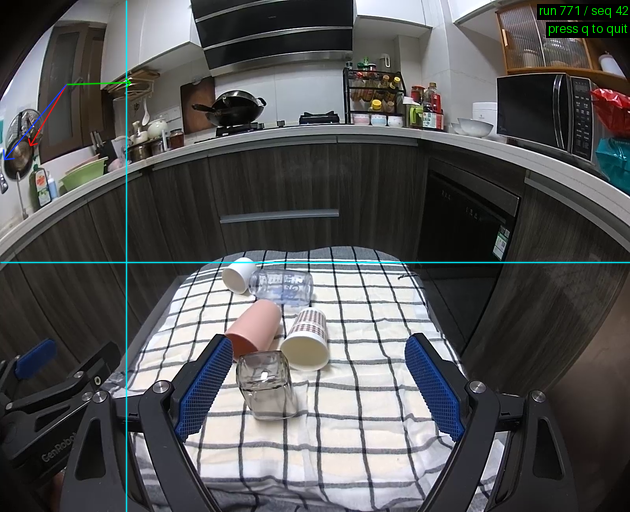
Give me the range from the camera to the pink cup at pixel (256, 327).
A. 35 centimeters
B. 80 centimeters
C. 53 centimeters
A.
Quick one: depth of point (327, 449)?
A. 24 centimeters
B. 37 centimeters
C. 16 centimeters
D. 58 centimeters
A.
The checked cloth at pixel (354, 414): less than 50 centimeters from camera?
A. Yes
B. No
A.
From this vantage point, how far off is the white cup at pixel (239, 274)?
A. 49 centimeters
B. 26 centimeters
A.
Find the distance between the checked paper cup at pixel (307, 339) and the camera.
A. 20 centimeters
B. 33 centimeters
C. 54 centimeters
B.
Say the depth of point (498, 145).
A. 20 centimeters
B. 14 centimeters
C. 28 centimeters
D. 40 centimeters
D.
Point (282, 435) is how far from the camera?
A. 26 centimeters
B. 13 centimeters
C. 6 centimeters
A.
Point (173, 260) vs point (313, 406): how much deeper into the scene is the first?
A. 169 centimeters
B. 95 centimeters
B.
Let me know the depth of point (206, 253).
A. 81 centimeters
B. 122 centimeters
B.
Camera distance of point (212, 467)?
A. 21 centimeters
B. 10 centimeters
A.
